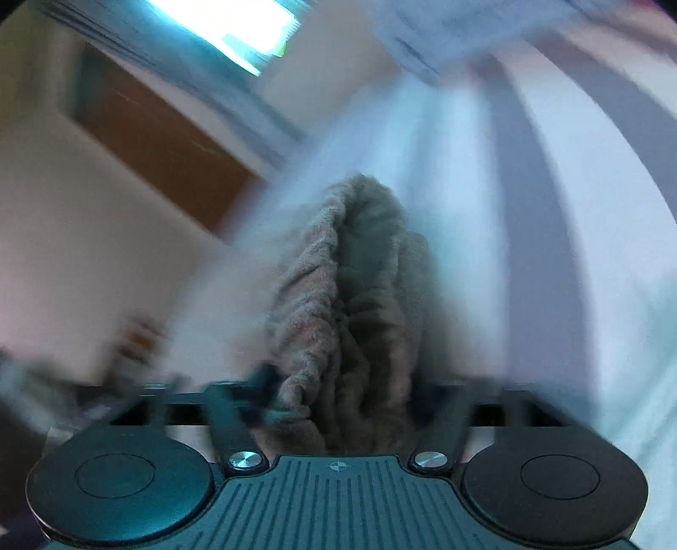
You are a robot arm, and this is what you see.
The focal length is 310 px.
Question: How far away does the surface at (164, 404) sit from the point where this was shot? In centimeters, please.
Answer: 7.5

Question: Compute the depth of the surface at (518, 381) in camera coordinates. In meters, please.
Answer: 0.117

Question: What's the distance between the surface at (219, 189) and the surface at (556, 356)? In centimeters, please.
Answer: 214.1

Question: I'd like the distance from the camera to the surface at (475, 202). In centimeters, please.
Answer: 20.1

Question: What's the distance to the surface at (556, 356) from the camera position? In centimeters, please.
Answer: 10.9

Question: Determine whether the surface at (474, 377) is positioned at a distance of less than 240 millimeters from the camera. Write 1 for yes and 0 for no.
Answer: 1

